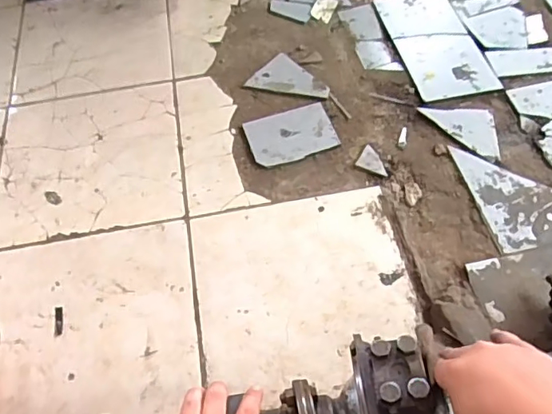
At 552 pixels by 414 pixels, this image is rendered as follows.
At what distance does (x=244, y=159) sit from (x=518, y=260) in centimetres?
55.6

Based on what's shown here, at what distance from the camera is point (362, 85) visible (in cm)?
117.4

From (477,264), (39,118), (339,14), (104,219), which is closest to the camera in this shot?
(477,264)

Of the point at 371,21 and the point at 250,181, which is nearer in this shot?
the point at 250,181

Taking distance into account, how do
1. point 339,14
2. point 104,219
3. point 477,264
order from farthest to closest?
1. point 339,14
2. point 104,219
3. point 477,264

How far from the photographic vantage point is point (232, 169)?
3.527ft

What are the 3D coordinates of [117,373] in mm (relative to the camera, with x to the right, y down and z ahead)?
(-269, 281, 874)

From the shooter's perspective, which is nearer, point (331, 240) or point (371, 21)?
point (331, 240)

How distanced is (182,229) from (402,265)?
0.42 meters

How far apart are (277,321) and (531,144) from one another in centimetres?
63.6

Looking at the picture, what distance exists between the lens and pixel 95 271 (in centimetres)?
97.6

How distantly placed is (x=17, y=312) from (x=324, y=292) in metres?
0.55

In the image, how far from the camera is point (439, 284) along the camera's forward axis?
926 millimetres

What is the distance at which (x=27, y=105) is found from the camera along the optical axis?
115.8 cm

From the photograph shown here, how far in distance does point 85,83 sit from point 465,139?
84.6cm

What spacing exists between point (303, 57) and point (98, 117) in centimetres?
48.5

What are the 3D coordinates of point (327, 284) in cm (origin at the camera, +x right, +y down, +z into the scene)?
(9.4, 14.2, 94.4)

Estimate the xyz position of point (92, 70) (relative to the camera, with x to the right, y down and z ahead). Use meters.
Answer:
(-0.428, -0.317, 1.205)

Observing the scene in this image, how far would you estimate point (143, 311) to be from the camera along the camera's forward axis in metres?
0.94

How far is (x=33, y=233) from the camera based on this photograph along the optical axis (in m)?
1.01

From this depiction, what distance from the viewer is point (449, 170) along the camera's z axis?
1043 millimetres

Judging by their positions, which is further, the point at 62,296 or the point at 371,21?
the point at 371,21

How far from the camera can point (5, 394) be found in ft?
2.83
